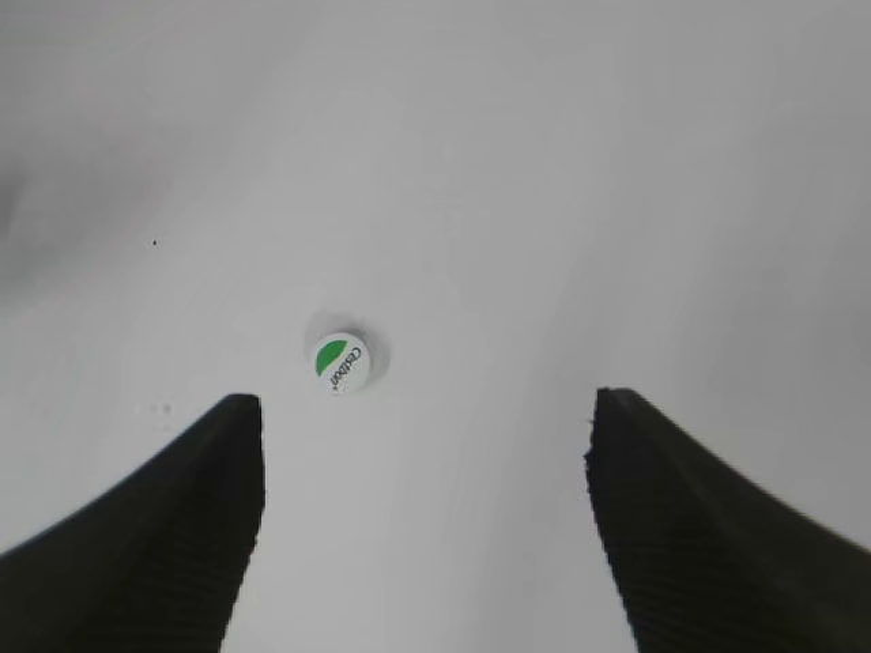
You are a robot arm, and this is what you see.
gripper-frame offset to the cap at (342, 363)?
left: 4.1 cm; down: 9.1 cm; forward: 18.8 cm
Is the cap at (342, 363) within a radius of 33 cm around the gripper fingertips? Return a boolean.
true
